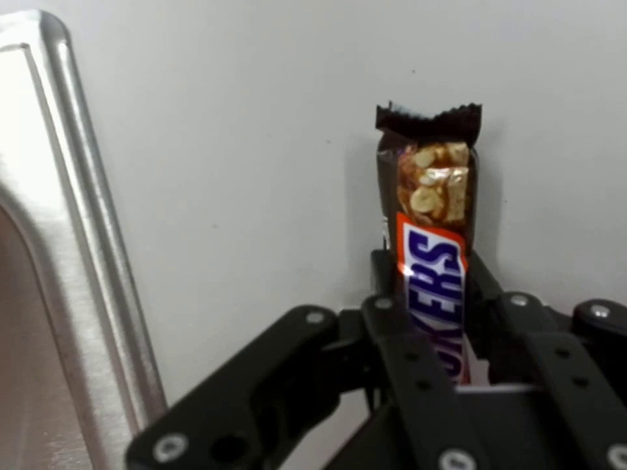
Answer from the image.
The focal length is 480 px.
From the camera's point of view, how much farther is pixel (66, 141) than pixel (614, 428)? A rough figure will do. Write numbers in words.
Nine centimetres.
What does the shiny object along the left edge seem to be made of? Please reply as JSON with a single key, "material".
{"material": "metal"}
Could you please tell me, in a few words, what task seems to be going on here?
Gripping a wrapped snack bar.
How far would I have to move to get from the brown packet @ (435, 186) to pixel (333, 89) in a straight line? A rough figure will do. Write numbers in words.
Five centimetres.
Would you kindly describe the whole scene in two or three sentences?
A black mechanical gripper reaches in from the bottom of the view, with a Snickers bar in a brown wrapper between its fingers. The surface behind it is plain and pale grey, with a few tiny dark specks. Along the left side is part of a shiny metal object with a raised rim and a rounded corner, which may be a sink or a tray.
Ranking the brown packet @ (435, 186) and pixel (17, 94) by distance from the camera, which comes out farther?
Pixel (17, 94).
